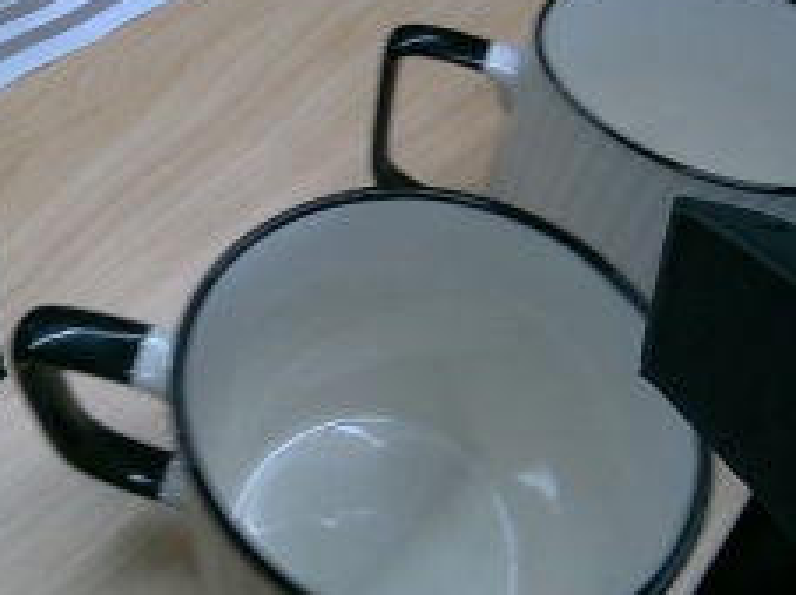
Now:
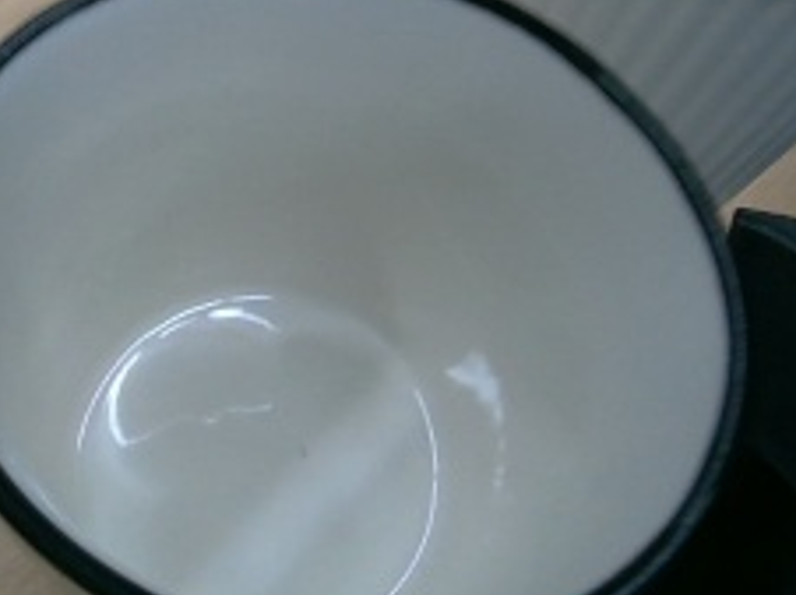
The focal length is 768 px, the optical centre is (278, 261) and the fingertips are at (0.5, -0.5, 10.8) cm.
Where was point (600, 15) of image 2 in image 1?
[612, 214]
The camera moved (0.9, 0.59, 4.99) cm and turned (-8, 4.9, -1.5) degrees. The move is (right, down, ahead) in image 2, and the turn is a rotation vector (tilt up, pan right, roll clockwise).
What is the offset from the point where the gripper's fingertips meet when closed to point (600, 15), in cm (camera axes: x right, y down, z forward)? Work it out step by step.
In image 1: (612, 214)
Lens distortion: small
Without the rotation = (612, 214) rotated by (8, -4.9, 1.5) degrees = (544, 116)
Shift in y = 116 - 15 = 101 px
Pixels from centre = 116 - 261 = -145 px
Depth = (focal length · move down - pixels from centre · move ahead) / shift = (768 · 0.59 - (-145) · 4.99) / 101 = (453.12 - (-723.55)) / 101 = 1176.67 / 101 = 11.7 cm
Right of the camera = (x - centre x) · depth / focal length = (600 - 278) · 11.7 / 768 = 4.9 cm
Down from the camera = (y - centre y) · depth / focal length = (15 - 261) · 11.7 / 768 = -3.7 cm
From the fingertips = (right, down, depth) - fingertips = (4.9, -3.7, 11.7) - (0.5, -0.5, 10.8) = (4.4, -3.2, 0.9) cm
Between the fingers? no
